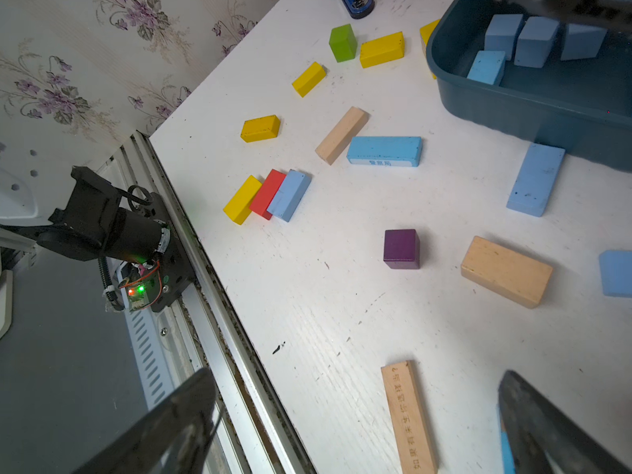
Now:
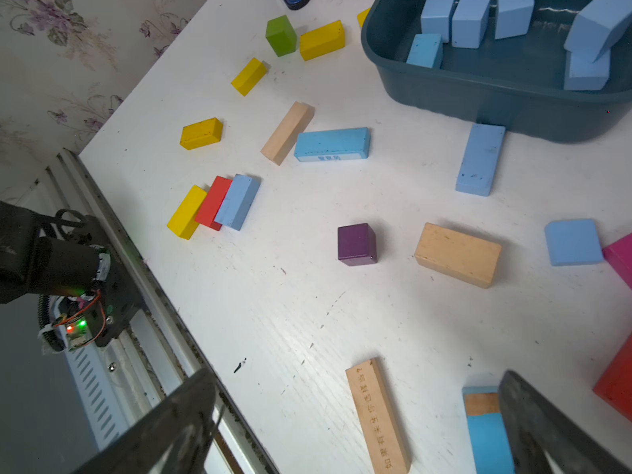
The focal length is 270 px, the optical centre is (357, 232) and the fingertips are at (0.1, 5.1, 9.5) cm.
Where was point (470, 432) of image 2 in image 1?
[502, 449]
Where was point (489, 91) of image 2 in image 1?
[551, 112]
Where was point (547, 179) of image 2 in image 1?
[606, 206]
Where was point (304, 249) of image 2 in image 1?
[348, 247]
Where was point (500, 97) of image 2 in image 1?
[561, 119]
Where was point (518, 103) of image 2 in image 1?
[581, 127]
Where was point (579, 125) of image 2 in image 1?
out of view
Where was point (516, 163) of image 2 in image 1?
[574, 187]
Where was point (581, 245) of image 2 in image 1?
out of view
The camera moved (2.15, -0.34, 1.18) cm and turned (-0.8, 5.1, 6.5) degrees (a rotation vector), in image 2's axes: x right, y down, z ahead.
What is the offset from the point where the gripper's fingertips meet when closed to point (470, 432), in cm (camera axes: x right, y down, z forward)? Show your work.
In image 1: (502, 449)
Lens distortion: small
Without the rotation = (502, 449) rotated by (0.8, -5.1, -6.5) degrees = (493, 418)
Disparity in x = 493 - 470 = 23 px
Pixels from centre = 493 - 357 = 136 px
Depth = (focal length * move right - pixels from centre * move ahead) / disparity = (270 * 2.15 - 136 * 1.18) / 23 = (580.5 - 160.48) / 23 = 420.02 / 23 = 18.3 cm
Right of the camera ~ 7.7 cm
Down from the camera ~ 12.7 cm
From the fingertips = (right, down, depth) - fingertips = (7.7, 12.7, 18.3) - (0.1, 5.1, 9.5) = (7.6, 7.6, 8.8) cm
If I closed now, would that point be between the fingertips? no
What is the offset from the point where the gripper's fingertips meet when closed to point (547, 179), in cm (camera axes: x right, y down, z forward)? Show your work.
In image 1: (606, 206)
Lens distortion: small
Without the rotation = (606, 206) rotated by (0.8, -5.1, -6.5) degrees = (561, 179)
Disparity in x = 561 - 547 = 14 px
Pixels from centre = 561 - 357 = 204 px
Depth = (focal length * move right - pixels from centre * move ahead) / disparity = (270 * 2.15 - 204 * 1.18) / 14 = (580.5 - 240.72) / 14 = 339.78 / 14 = 24.3 cm
Right of the camera ~ 17.2 cm
Down from the camera ~ -4.5 cm
From the fingertips = (right, down, depth) - fingertips = (17.2, -4.5, 24.3) - (0.1, 5.1, 9.5) = (17.1, -9.6, 14.8) cm
If I closed now, would that point be between the fingertips? no
